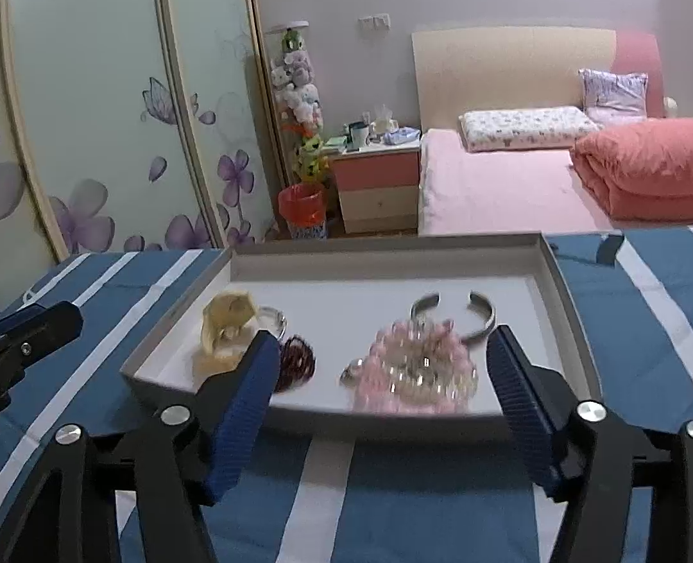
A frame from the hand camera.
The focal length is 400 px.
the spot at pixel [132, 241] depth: 1.22 m
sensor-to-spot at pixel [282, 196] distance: 2.07 m
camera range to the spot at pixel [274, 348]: 0.12 m
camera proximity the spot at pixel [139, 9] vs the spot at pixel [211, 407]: the spot at pixel [211, 407]
